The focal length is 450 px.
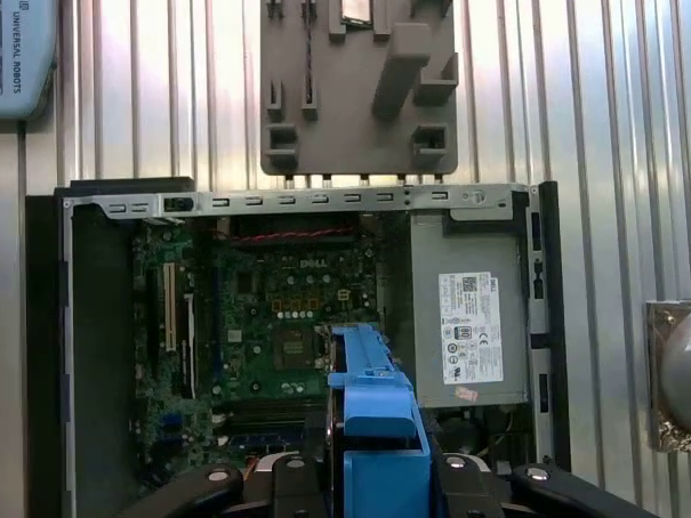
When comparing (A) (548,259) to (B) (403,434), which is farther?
(A) (548,259)

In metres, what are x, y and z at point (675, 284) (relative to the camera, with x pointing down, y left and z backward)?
(0.028, -0.361, -0.494)

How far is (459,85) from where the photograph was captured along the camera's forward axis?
0.49 metres

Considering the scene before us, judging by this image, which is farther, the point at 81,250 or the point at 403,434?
the point at 81,250

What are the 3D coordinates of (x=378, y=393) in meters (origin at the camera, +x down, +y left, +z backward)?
(0.038, -0.009, -0.127)

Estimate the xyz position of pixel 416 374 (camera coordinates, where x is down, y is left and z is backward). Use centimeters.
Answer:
(8.2, -5.0, -32.0)

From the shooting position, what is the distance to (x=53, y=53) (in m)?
0.45

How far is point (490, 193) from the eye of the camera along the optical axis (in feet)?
1.03

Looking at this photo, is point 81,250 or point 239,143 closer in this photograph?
point 81,250

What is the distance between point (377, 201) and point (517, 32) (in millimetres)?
334

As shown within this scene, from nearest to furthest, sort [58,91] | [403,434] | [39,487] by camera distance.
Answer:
[403,434] < [39,487] < [58,91]

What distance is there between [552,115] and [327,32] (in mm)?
261

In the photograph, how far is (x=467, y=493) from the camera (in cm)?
9.9

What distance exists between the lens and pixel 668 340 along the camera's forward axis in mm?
478

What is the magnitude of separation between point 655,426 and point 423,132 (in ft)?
1.30

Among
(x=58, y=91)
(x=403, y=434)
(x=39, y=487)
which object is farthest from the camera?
(x=58, y=91)

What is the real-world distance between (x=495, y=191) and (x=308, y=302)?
215 millimetres

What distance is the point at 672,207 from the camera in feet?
1.64

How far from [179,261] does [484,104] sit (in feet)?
1.20

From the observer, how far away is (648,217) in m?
0.50

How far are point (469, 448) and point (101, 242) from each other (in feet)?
1.31

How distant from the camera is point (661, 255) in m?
0.49

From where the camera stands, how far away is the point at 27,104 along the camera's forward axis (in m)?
0.44
